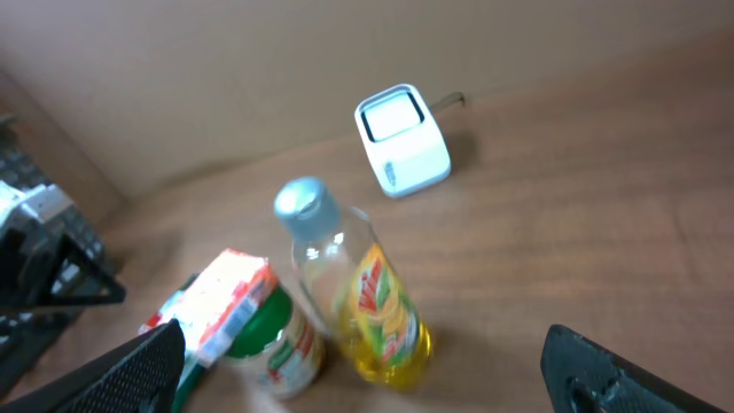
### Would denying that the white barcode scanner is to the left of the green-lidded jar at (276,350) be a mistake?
no

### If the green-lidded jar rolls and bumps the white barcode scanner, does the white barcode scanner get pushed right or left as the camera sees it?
right

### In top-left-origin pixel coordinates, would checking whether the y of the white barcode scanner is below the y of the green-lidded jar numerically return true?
yes

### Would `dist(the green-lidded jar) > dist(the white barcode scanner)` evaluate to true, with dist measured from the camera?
no

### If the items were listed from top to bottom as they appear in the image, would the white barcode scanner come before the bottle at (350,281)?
yes

